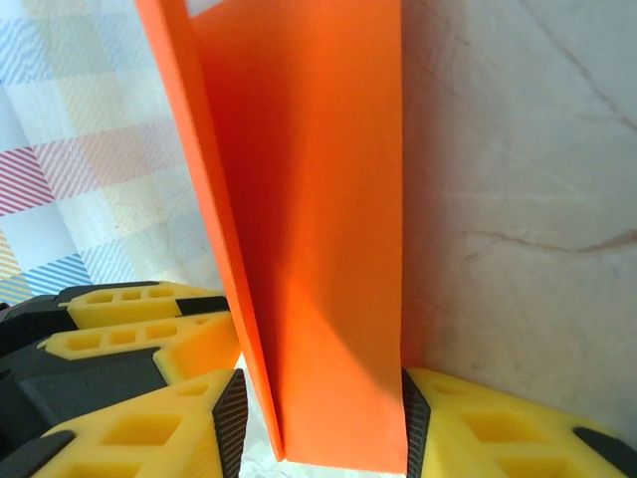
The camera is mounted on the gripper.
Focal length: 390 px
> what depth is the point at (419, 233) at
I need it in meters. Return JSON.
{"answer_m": 0.077}
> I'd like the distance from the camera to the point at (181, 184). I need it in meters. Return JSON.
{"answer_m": 0.162}
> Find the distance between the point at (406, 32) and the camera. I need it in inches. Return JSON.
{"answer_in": 2.5}
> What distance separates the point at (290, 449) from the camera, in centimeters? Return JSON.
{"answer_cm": 13.0}
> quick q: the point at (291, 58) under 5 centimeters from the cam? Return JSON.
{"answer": false}
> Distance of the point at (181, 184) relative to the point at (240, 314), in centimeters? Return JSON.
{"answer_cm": 7.6}
